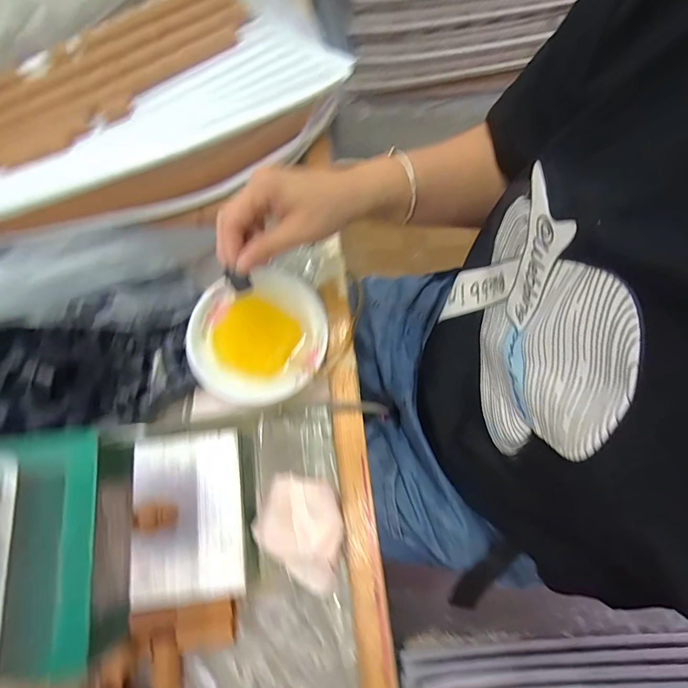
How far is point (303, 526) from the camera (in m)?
0.340
